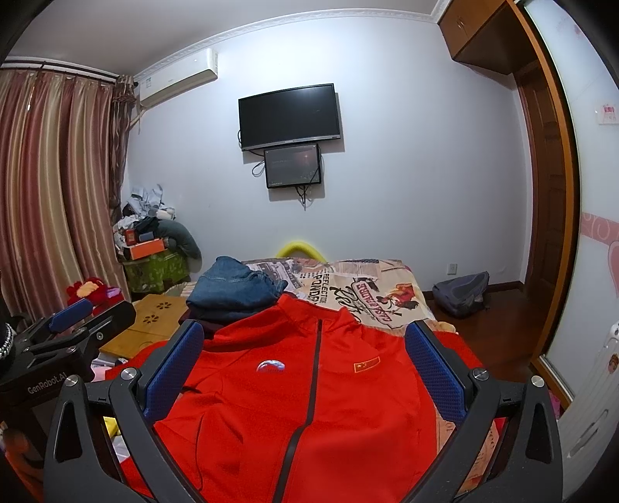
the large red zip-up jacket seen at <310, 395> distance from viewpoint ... 38 cm.
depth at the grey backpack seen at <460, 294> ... 139 cm.
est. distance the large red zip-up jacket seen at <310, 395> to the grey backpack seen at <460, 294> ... 150 cm.
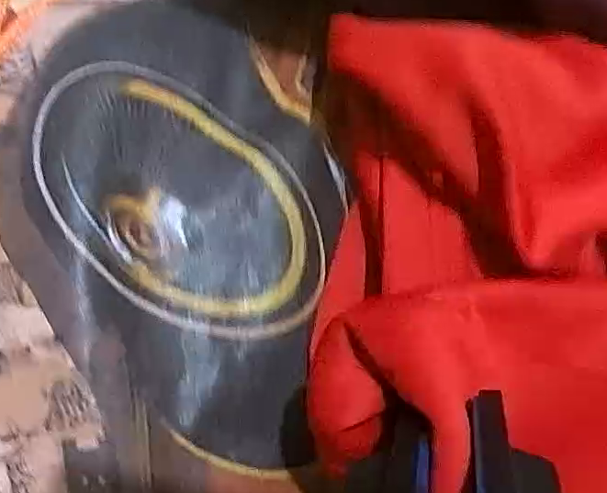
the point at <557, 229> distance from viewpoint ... 14 cm.
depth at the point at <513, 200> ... 14 cm.
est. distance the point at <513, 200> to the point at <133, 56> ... 13 cm.
